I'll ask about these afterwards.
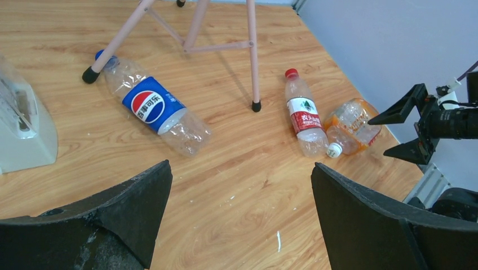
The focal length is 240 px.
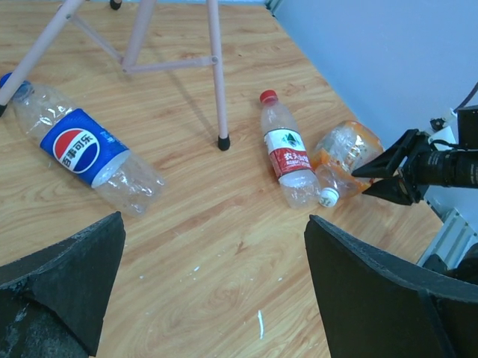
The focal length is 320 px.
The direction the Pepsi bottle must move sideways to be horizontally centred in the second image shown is right.
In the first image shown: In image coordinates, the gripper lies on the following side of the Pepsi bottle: right.
